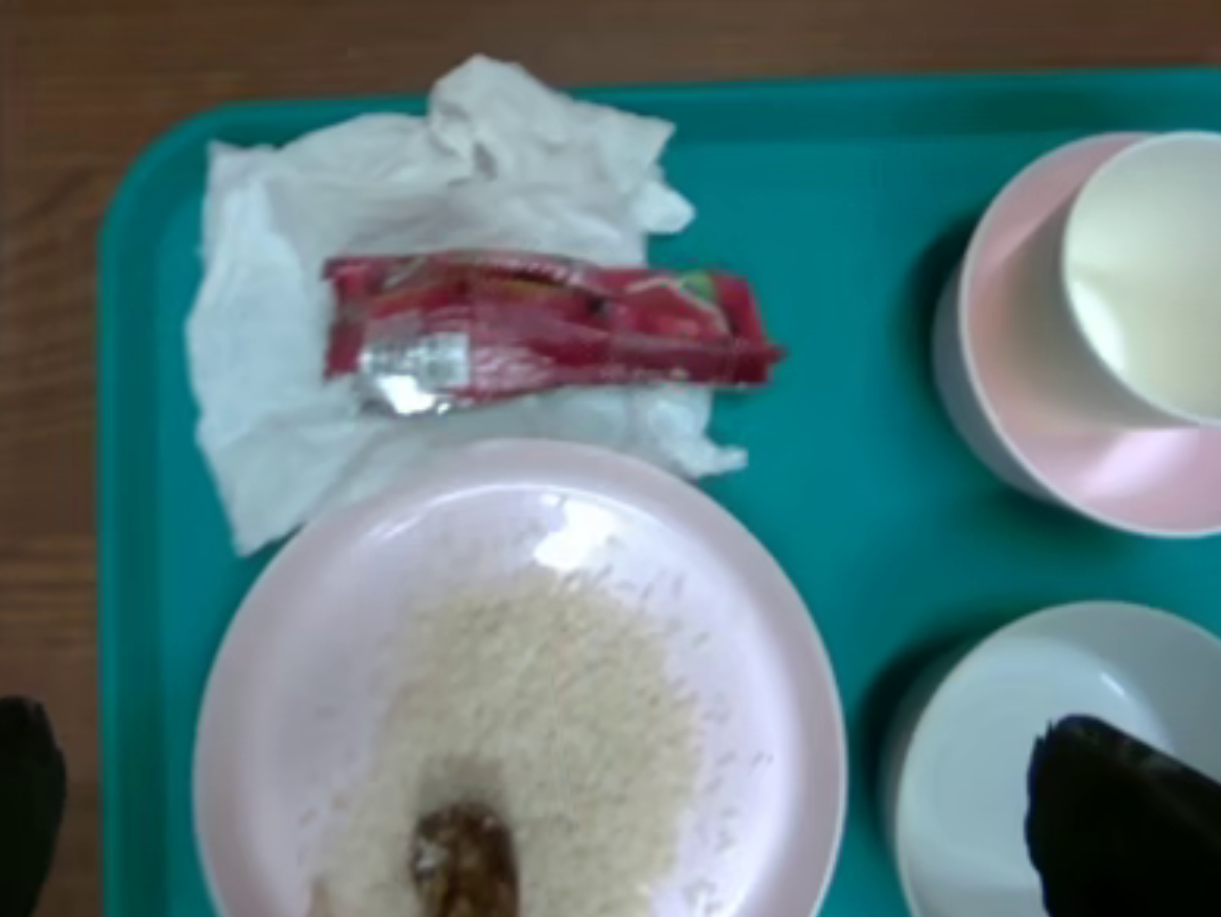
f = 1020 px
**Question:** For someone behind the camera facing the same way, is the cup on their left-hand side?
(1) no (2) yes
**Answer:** 1

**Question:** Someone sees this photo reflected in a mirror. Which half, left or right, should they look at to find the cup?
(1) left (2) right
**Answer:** 1

